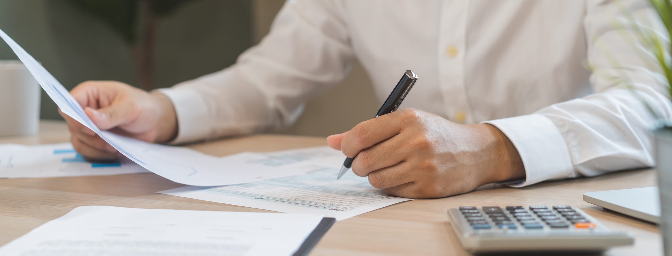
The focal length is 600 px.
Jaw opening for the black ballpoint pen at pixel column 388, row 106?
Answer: 1.1 cm
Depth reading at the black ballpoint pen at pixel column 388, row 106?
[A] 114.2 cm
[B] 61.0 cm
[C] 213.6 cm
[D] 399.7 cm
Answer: B
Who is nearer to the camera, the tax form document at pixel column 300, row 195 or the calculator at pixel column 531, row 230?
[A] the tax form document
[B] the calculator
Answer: B
